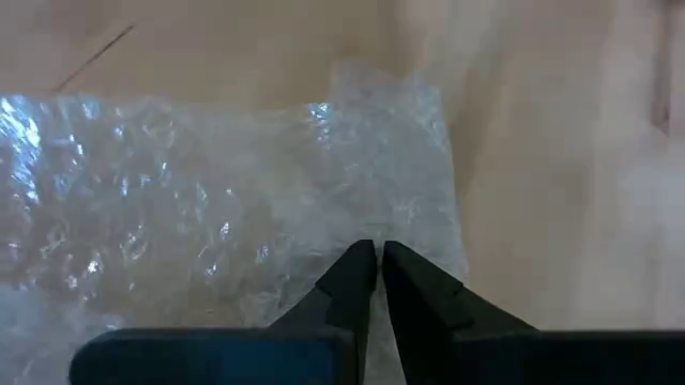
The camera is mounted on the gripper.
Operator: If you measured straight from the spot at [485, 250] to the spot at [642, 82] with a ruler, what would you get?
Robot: Somewhere around 14.3 cm.
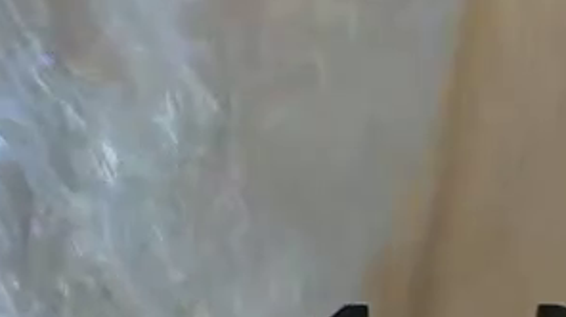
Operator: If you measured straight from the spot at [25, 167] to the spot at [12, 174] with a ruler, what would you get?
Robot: Somewhere around 0.3 cm.
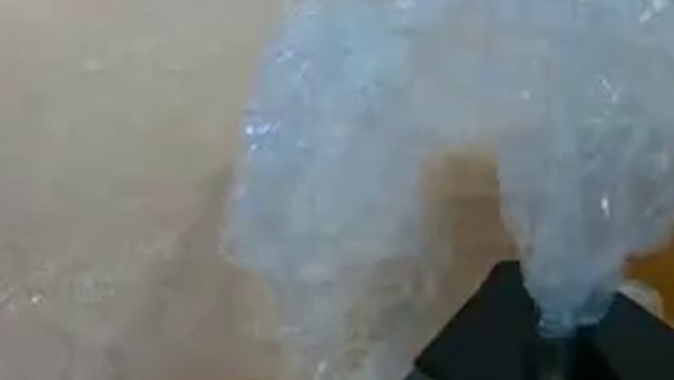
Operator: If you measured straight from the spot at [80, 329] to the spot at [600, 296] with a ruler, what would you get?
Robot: Somewhere around 15.4 cm.
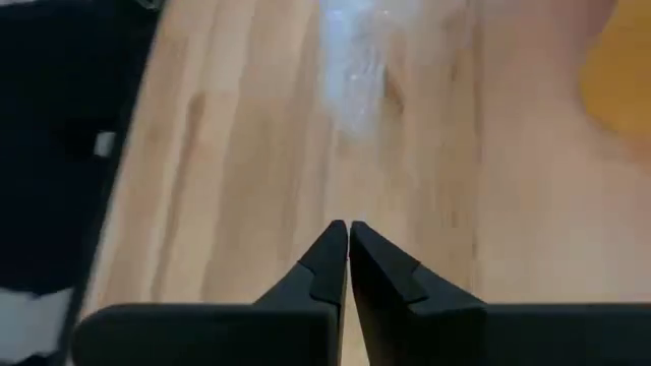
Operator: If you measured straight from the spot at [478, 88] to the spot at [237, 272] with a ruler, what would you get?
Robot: Somewhere around 20.3 cm.
